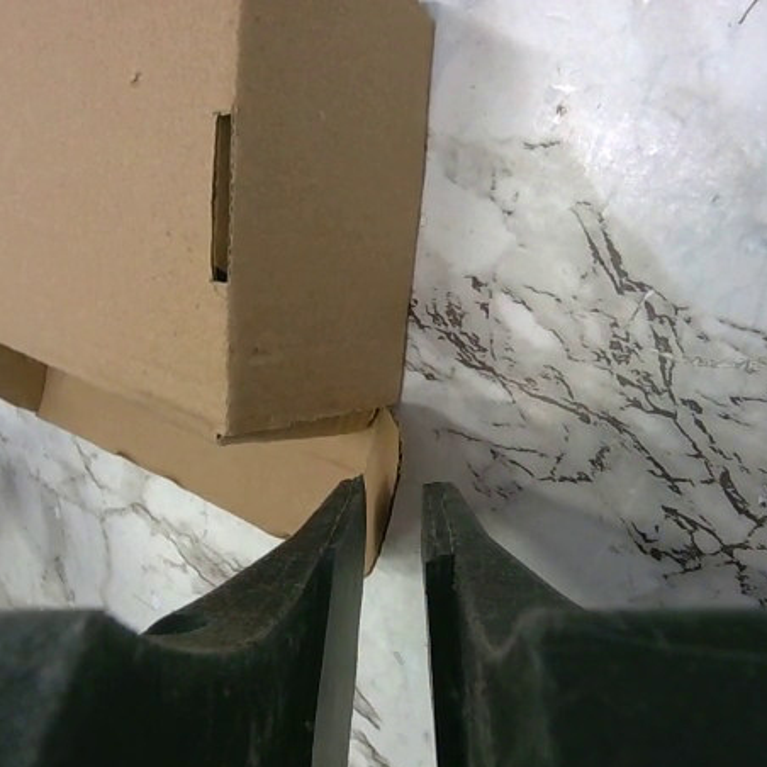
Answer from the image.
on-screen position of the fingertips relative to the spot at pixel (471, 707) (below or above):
above
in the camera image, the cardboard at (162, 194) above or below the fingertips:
above
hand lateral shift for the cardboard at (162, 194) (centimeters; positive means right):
-4.5
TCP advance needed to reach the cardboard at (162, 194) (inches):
1.5
